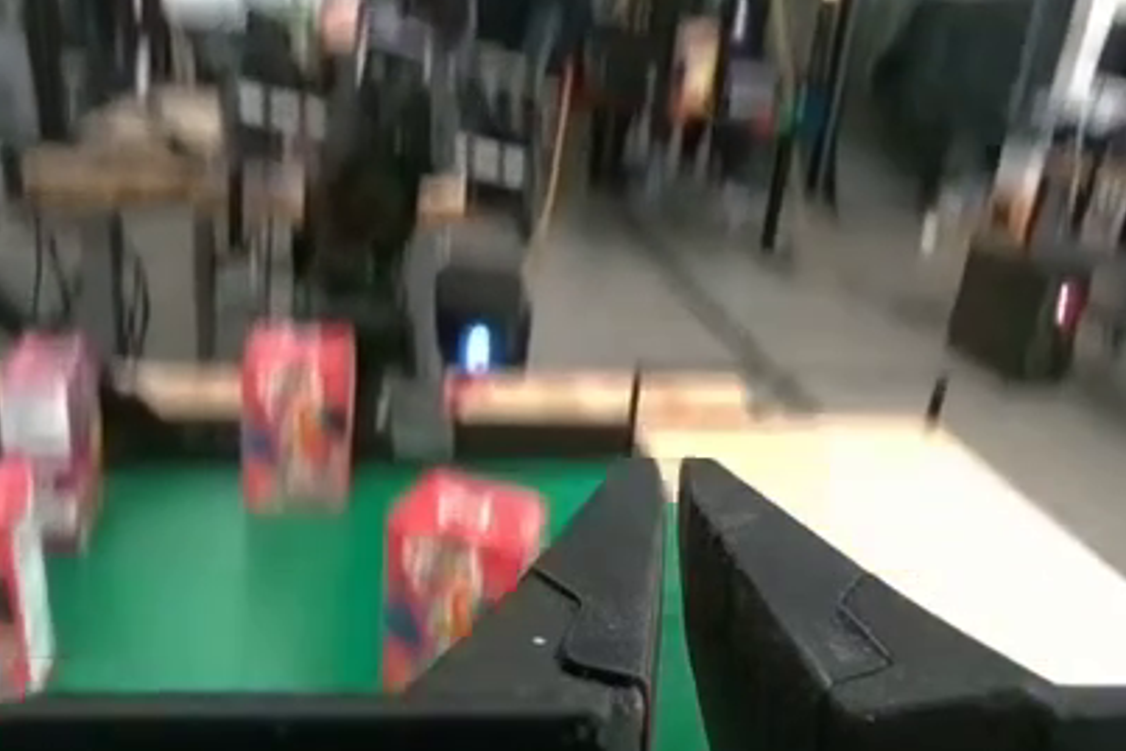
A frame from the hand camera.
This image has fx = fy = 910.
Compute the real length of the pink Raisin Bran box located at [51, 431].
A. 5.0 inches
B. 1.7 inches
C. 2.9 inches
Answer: A. 5.0 inches
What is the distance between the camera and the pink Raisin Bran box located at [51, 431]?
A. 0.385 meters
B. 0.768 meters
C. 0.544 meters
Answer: C. 0.544 meters
